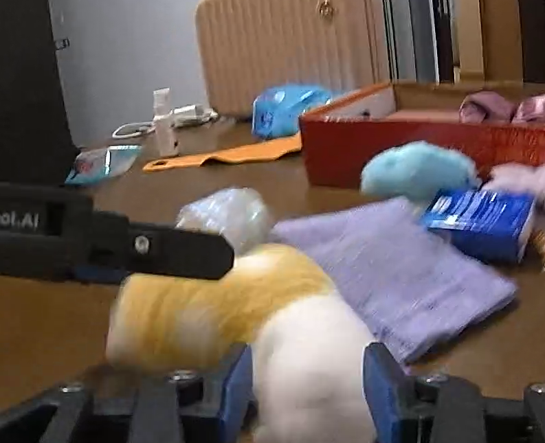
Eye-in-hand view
Question: The spot at pixel column 465, row 140: more than 24 centimetres from the lens or not? (yes/no)
Answer: Yes

Question: The spot at pixel column 42, row 200: more than 30 centimetres from the lens or not? (yes/no)
Answer: No

Question: The spot at pixel column 418, row 235: more than 20 centimetres from the lens or not? (yes/no)
Answer: Yes

Question: The spot at pixel column 396, row 33: more than 600 centimetres from the lens or not? (yes/no)
Answer: No

Question: The spot at pixel column 157, row 63: more than 250 centimetres from the lens or not? (yes/no)
Answer: Yes

Question: The spot at pixel column 78, row 13: more than 800 centimetres from the lens or not? (yes/no)
Answer: No

